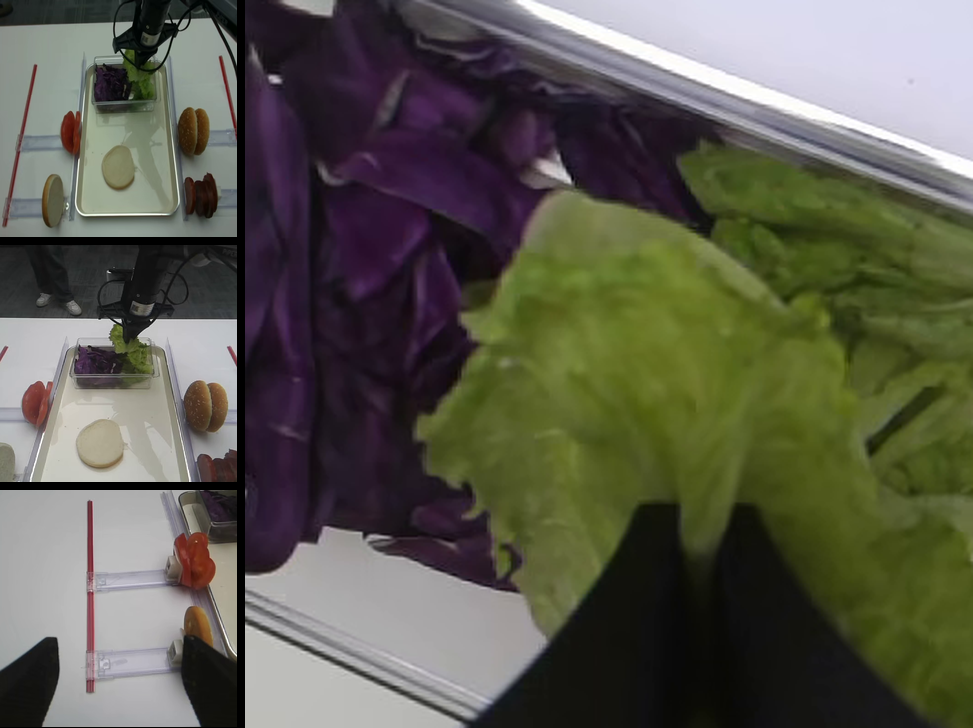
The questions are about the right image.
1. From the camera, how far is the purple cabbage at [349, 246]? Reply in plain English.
The camera sees the purple cabbage at [349, 246] at a depth of 18.8 centimeters.
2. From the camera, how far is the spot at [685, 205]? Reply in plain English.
The camera sees the spot at [685, 205] at a depth of 18.4 centimeters.
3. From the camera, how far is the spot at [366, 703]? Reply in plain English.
The camera sees the spot at [366, 703] at a depth of 26.0 centimeters.
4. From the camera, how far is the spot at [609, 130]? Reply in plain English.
The camera sees the spot at [609, 130] at a depth of 19.2 centimeters.
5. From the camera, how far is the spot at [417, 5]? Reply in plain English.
The camera sees the spot at [417, 5] at a depth of 18.2 centimeters.
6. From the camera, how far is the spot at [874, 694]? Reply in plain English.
The camera sees the spot at [874, 694] at a depth of 7.5 centimeters.
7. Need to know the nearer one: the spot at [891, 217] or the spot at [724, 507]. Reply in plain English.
Measured from the camera, the closer of the spot at [891, 217] and the spot at [724, 507] is the spot at [724, 507].
